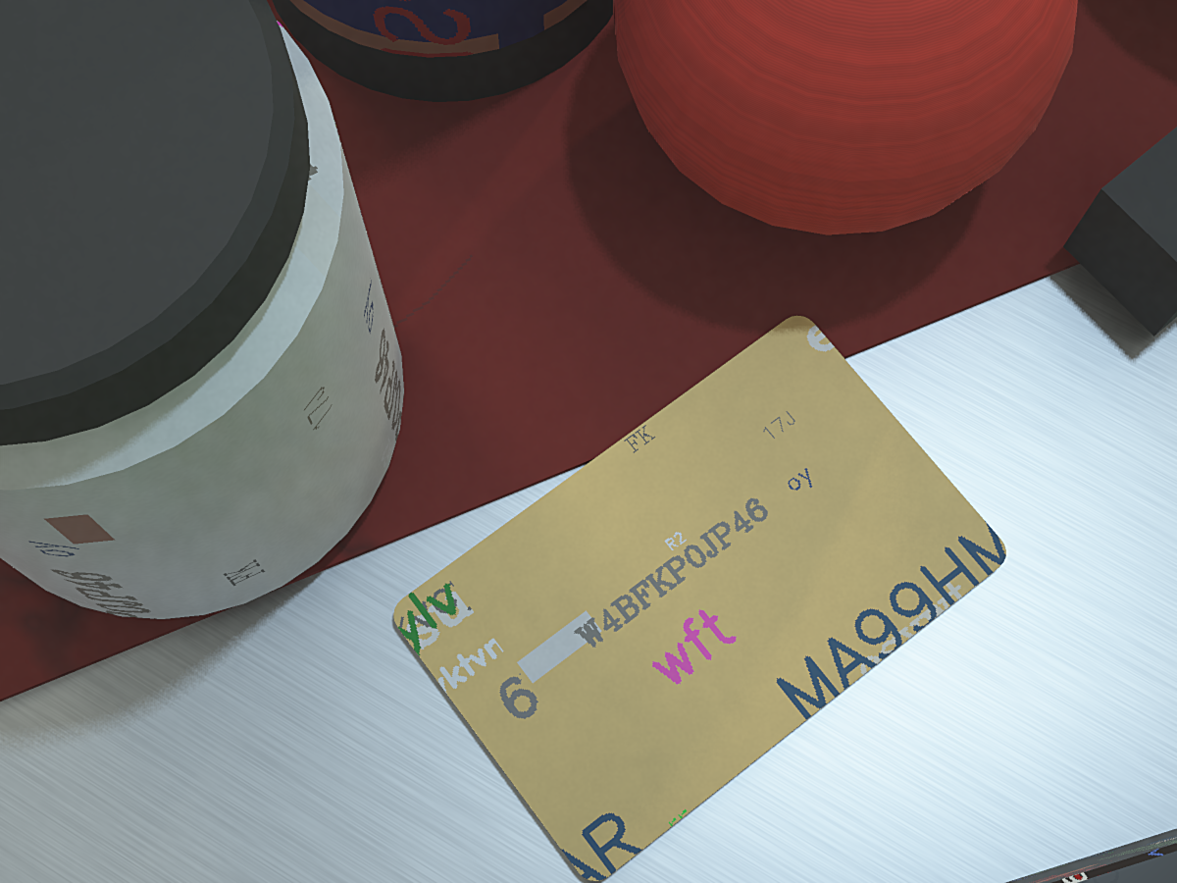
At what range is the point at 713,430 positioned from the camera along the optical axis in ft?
0.881

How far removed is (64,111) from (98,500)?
4.6 cm

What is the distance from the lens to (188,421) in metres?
0.187

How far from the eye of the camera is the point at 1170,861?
18.3 centimetres

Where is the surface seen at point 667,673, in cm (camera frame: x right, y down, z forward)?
(1.2, 3.7, 25.6)

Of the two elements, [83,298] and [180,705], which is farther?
[180,705]

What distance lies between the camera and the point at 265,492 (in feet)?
0.712

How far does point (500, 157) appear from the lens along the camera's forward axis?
285 millimetres

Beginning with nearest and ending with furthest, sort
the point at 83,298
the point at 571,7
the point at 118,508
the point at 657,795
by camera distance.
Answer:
the point at 83,298
the point at 118,508
the point at 657,795
the point at 571,7

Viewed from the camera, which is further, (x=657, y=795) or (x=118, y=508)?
(x=657, y=795)

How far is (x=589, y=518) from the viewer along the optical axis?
0.865 ft

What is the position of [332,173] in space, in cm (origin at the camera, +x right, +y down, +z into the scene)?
(-3.1, -3.3, 19.7)

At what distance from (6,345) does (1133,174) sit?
17.7 centimetres

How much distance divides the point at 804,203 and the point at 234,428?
0.318ft

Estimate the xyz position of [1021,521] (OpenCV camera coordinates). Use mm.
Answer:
(71, 13, 266)

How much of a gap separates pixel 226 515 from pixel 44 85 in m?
0.062

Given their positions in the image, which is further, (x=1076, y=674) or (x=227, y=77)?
(x=1076, y=674)

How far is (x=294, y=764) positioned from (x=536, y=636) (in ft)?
0.139

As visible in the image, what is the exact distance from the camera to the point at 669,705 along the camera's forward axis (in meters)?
0.254

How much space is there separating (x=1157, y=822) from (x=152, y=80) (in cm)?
18.3

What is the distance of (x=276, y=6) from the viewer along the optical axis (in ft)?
0.955

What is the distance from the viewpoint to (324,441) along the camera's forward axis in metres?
0.222

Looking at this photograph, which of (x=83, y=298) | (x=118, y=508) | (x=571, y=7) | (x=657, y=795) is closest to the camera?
(x=83, y=298)
